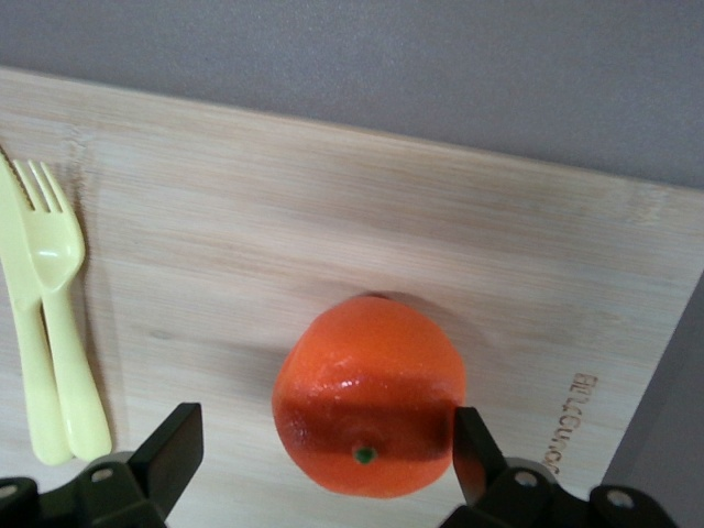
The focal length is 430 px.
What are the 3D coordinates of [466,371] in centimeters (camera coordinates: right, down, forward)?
(5.0, 4.6, 19.3)

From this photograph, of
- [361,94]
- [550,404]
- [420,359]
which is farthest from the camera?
[550,404]

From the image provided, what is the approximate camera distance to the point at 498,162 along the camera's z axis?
0.538 ft

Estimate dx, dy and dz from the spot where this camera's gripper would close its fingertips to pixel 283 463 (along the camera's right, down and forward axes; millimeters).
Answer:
(-27, 39, 56)

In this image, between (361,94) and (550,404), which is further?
(550,404)

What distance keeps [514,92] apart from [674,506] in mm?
220

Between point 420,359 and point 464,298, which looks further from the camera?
point 464,298

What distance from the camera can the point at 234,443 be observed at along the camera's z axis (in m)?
0.219

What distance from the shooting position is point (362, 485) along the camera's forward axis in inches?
5.93

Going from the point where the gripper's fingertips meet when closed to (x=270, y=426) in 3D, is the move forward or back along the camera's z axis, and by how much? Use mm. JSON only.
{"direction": "forward", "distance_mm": 49}

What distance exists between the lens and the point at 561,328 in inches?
7.16

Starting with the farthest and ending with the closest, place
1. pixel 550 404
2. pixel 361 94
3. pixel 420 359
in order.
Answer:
pixel 550 404
pixel 361 94
pixel 420 359

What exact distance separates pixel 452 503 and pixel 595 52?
8.39 inches

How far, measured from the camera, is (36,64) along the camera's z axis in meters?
0.174

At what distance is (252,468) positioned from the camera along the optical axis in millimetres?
223

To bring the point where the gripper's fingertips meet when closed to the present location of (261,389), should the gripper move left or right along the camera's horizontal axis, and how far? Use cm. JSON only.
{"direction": "left", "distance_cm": 3.5}

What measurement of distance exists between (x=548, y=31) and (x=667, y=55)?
43mm

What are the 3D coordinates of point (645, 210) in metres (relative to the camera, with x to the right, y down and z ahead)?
(0.112, -0.022, 0.163)

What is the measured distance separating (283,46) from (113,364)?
169 millimetres

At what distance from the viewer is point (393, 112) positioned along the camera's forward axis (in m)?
0.168

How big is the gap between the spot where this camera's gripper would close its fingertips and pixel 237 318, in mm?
67

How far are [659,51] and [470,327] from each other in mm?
125

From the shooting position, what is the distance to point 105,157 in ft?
0.582

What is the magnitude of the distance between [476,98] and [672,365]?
149 millimetres

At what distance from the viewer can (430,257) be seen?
178 mm

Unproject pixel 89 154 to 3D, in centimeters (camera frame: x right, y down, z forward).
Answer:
(-11.2, -4.8, 17.7)
